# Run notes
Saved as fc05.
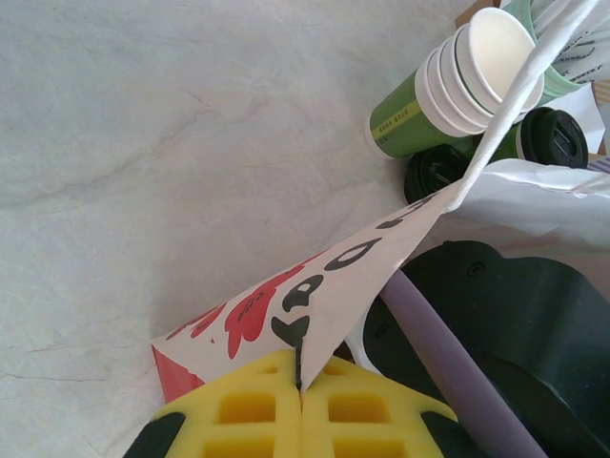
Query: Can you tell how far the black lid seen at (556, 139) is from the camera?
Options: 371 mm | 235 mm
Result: 371 mm
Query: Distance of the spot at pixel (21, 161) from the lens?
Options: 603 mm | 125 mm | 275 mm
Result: 275 mm
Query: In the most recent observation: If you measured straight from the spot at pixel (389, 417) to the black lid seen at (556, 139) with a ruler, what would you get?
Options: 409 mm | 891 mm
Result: 409 mm
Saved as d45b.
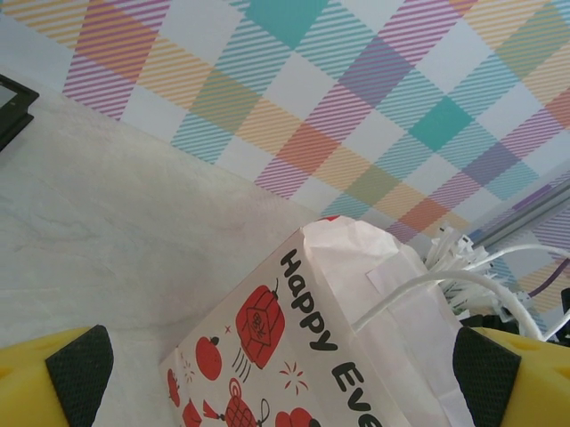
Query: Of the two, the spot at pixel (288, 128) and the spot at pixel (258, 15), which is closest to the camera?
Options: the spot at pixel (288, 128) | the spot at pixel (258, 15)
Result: the spot at pixel (258, 15)
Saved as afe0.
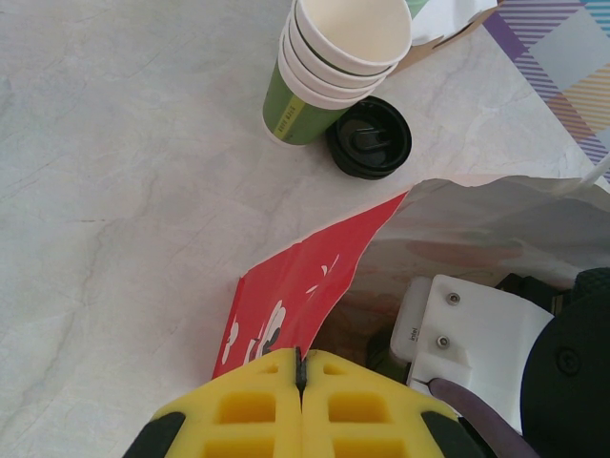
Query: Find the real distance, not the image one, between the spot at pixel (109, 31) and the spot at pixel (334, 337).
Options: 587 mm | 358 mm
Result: 358 mm
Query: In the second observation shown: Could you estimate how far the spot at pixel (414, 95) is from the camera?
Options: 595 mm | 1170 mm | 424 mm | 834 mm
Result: 595 mm
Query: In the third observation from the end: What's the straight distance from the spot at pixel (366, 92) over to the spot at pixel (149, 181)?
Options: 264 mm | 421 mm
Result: 264 mm
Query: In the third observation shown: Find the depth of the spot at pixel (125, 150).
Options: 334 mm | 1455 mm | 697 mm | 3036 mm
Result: 334 mm
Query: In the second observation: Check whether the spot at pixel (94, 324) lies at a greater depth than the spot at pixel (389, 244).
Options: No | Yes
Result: Yes
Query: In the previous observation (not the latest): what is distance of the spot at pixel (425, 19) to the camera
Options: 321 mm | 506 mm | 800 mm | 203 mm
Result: 506 mm
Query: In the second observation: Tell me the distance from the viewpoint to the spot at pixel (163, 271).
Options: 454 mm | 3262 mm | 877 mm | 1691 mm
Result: 454 mm
